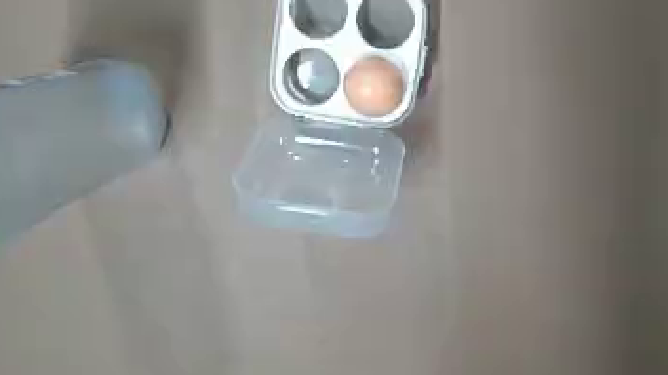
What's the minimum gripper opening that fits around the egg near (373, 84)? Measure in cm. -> Approximately 4.0 centimeters.
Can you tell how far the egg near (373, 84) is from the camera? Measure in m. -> It's about 0.498 meters away.
